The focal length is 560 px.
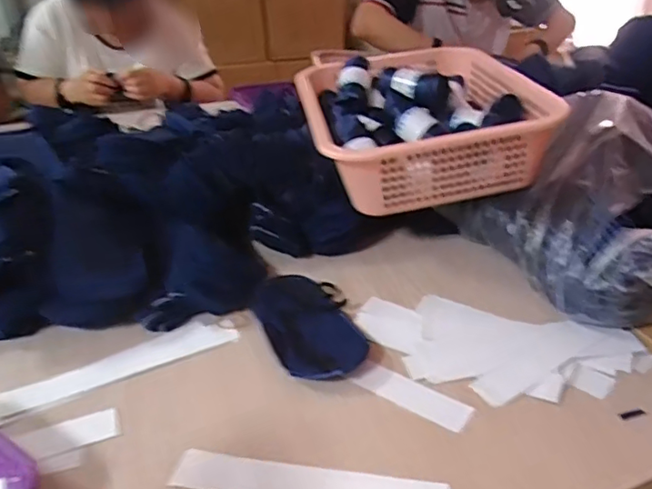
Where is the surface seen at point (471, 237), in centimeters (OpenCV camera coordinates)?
(19.4, -0.9, 72.8)

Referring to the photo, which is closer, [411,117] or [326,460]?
[326,460]

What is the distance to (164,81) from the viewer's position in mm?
1343

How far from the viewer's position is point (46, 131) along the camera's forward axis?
3.343 ft

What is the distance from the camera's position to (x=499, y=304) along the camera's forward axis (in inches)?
24.73

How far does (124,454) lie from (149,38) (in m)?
1.18

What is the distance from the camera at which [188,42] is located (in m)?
1.45

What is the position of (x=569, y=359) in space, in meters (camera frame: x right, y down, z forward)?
(0.237, 0.112, 0.521)

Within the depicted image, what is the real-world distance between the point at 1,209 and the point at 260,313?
28.7 cm

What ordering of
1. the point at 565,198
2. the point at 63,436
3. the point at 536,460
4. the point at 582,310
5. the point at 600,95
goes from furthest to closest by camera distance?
the point at 600,95 > the point at 565,198 > the point at 582,310 > the point at 63,436 > the point at 536,460

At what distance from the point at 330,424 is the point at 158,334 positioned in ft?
0.75

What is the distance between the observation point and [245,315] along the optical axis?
2.064 ft

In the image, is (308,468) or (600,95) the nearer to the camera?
(308,468)

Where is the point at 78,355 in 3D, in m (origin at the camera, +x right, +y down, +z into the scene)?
(-0.247, 0.112, 0.595)

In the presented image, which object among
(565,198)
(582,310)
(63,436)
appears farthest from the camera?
(565,198)

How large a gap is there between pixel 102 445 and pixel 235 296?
196mm

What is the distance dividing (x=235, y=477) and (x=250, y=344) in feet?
0.51

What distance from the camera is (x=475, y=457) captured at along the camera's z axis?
0.45 metres

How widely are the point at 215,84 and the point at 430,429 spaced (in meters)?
1.22

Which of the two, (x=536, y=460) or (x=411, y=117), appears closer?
(x=536, y=460)

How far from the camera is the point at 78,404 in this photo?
0.53 m

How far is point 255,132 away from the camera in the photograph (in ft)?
2.76

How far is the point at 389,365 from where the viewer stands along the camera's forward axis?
550 mm
